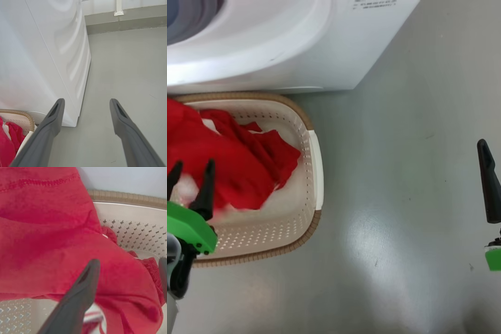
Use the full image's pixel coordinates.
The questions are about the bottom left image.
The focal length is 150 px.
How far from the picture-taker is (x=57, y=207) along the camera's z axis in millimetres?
165

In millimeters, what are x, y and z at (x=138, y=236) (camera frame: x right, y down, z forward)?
(78, -20, 210)

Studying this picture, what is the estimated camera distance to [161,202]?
0.143 metres

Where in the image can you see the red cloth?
(23, 238)

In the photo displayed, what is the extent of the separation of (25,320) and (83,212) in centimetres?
19.1

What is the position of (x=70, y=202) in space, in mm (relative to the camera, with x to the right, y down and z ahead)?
(-13, -49, 159)

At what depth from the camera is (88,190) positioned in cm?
14.2

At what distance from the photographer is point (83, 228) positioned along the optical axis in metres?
0.186

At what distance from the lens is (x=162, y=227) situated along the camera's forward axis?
0.180 m

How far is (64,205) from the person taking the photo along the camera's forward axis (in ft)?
0.535

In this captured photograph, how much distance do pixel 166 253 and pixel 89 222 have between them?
131mm

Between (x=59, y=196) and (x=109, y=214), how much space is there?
0.058 m

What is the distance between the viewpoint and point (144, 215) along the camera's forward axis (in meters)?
0.171

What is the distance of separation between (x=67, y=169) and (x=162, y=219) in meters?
0.121

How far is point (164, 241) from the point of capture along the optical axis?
0.200 meters
